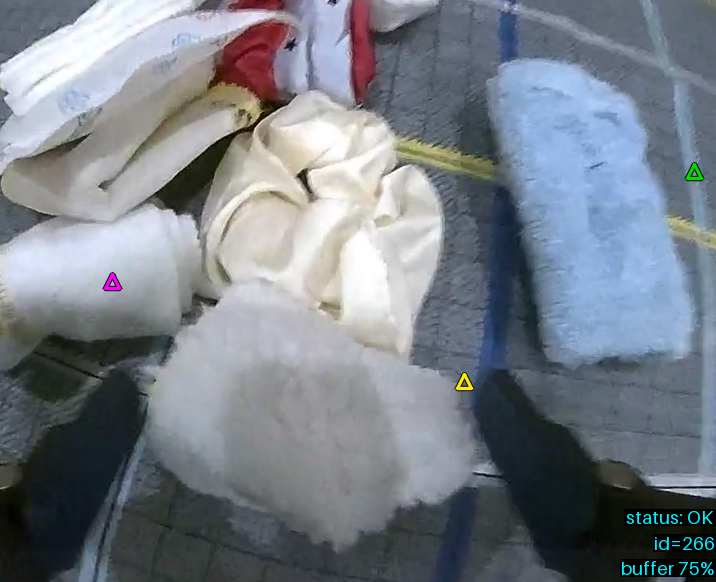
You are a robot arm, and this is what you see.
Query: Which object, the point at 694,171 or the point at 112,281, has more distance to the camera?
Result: point at 694,171
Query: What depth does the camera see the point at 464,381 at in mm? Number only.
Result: 162
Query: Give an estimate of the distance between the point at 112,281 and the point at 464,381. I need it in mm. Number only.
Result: 114
